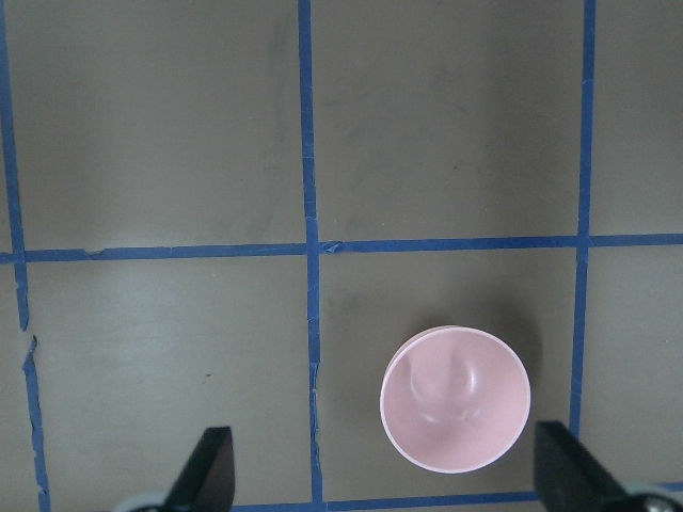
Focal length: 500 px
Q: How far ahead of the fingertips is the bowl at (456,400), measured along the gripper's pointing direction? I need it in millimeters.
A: 270
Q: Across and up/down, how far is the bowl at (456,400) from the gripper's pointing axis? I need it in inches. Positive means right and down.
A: (+3.3, +3.8)
